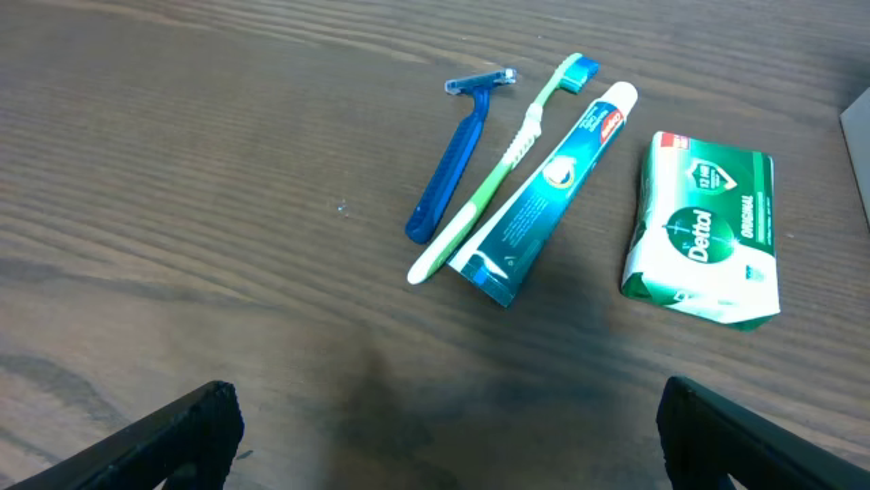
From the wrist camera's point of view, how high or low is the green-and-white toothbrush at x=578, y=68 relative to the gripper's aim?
Up by 0.05 meters
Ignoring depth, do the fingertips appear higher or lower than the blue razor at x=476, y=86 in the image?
Lower
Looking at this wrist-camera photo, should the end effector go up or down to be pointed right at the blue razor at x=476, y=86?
Up
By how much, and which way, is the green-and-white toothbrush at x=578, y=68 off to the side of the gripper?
Right by 0.09 meters
